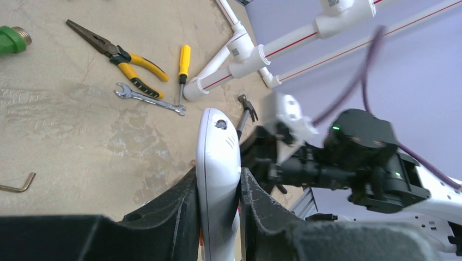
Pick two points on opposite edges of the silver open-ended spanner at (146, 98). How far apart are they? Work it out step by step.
Actual span ≈ 11.7 cm
Edge pixels: (122, 90), (184, 112)
Span in the image = √((184 - 122)² + (112 - 90)²) = 66 px
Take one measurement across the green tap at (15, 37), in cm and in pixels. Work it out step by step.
Actual span ≈ 2.7 cm
Edge pixels: (15, 26), (15, 53)
Span in the image = 53 - 26 = 27 px
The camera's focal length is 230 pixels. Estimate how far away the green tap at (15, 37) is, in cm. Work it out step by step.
Depth = focal length · actual span / span in the image = 230 · 2.7 / 27 = 23.0 cm
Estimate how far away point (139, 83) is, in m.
0.370
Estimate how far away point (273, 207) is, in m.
0.083
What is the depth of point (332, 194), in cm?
82.2
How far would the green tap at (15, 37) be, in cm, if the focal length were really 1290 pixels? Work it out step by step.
Depth = focal length · actual span / span in the image = 1290 · 2.7 / 27 = 129.0 cm
